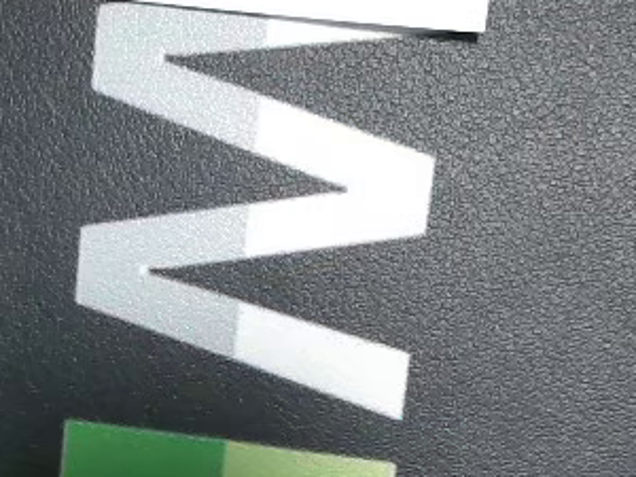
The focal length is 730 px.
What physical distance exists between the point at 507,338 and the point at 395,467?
1.05 inches

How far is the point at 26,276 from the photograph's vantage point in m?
0.114

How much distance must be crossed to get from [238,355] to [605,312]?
5.7 centimetres

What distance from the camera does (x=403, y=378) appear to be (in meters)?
0.111

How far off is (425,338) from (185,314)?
0.037 metres

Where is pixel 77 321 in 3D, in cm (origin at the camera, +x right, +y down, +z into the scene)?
(-3.7, 1.3, 11.3)

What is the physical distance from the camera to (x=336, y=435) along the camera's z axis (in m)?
0.111

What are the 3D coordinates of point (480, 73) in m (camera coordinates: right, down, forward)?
(0.024, -0.024, 0.114)

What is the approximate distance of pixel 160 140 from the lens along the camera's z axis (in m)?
0.114

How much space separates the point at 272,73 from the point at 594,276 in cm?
5.7

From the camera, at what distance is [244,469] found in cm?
11.1

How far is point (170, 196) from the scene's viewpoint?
0.372ft

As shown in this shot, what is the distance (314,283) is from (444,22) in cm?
4.3

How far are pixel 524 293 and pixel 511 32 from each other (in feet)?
0.125

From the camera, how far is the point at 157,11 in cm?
11.6

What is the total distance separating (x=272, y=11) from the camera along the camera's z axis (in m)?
0.115

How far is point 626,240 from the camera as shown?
0.366ft

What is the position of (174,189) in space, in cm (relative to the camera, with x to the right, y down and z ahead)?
(-2.1, -0.7, 11.4)
